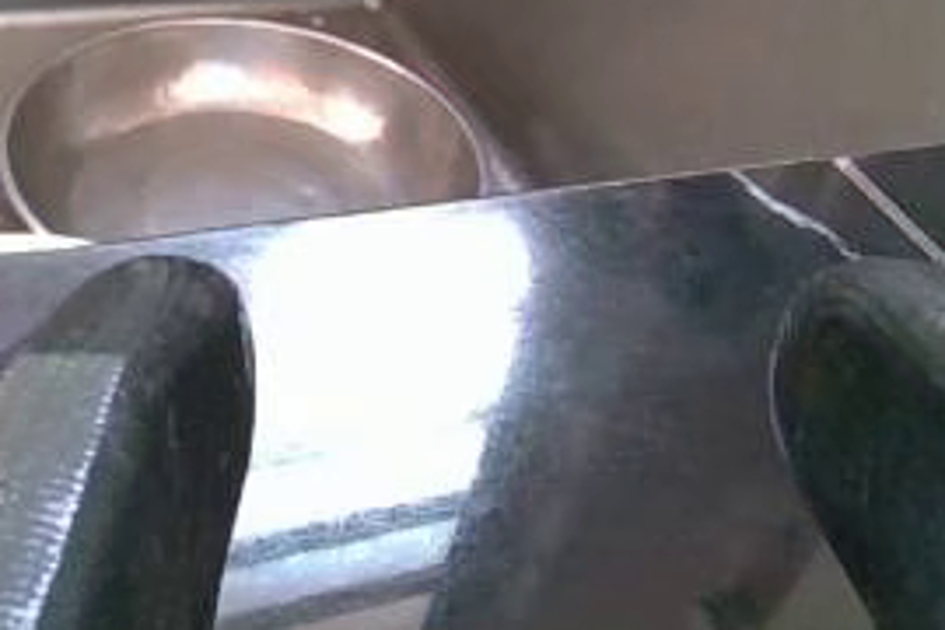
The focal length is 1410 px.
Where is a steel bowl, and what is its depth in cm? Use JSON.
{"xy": [183, 124], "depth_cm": 55.1}
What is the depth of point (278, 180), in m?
0.543
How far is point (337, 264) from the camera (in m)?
0.163
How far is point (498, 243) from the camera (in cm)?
17.3
